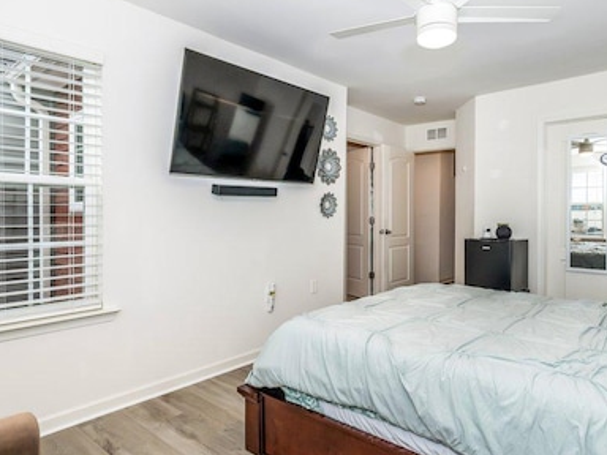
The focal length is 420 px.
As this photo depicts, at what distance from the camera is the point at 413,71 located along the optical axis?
3.71 m

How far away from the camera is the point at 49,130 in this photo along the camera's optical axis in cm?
257

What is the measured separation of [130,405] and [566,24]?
3.84m

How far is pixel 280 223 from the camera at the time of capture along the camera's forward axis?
3.82 metres

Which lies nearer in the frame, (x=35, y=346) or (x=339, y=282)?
(x=35, y=346)

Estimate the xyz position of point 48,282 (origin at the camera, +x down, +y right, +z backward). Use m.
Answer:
(0.31, -1.45, -2.65)

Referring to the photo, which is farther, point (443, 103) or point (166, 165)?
point (443, 103)

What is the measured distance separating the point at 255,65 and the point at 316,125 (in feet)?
2.32

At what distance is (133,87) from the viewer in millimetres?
2863

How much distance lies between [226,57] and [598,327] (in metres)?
3.05

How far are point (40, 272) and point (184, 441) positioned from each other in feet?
4.09

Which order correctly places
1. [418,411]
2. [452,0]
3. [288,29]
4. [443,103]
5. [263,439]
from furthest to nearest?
[443,103]
[288,29]
[263,439]
[452,0]
[418,411]

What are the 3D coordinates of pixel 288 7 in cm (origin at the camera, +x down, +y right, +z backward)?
(-140, -8, -266)

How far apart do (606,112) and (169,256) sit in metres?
3.89

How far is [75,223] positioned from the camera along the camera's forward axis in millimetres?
2689

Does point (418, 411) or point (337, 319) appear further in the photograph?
point (337, 319)

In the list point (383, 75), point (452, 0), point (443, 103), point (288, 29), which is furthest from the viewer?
point (443, 103)

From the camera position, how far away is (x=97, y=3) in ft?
8.81

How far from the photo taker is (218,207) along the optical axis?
3359 mm

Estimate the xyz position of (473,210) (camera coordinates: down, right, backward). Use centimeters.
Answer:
(-19, 189, -447)

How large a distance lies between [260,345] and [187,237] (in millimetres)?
1173

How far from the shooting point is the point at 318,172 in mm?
4108

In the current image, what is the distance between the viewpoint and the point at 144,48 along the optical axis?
290 cm
